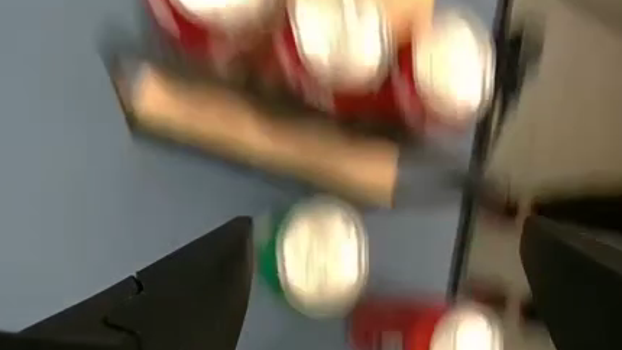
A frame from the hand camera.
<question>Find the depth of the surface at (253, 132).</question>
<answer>Roughly 33.3 centimetres.</answer>
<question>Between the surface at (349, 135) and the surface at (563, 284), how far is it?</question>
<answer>Estimated: 26.1 centimetres.</answer>
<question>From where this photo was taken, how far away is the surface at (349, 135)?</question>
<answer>About 34.2 centimetres.</answer>
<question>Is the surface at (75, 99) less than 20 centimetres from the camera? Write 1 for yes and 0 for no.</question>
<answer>0</answer>
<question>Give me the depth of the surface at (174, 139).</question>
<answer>Looks like 35.5 centimetres.</answer>
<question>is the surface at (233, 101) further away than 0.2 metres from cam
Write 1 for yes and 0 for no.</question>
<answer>1</answer>
